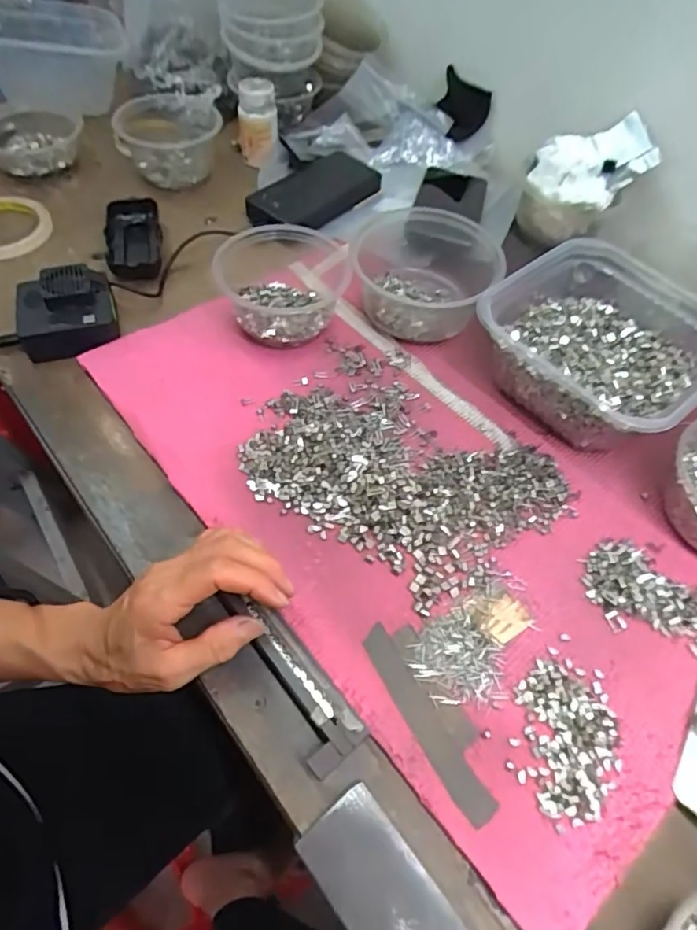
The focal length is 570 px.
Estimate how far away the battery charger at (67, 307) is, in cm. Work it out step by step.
Endpoints: (15, 313), (117, 313)
True size ≈ 9.0 cm
Size in pixels = 117 - 15 = 102 px
Distance from the camera = focal length * true size / size in pixels = 570 * 9.0 / 102 = 50.3 cm
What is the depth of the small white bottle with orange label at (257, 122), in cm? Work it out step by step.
Endpoints: (256, 77), (259, 167)
True size ≈ 10.7 cm
Size in pixels = sqrt((259 - 256)^2 + (167 - 77)^2) = 90 px
Distance from the camera = focal length * true size / size in pixels = 570 * 10.7 / 90 = 67.8 cm
